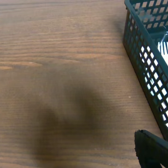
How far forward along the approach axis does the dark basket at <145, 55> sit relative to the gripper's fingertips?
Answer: Looks like 5.8 in.
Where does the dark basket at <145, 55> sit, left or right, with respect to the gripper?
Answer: The dark basket at <145, 55>? right.
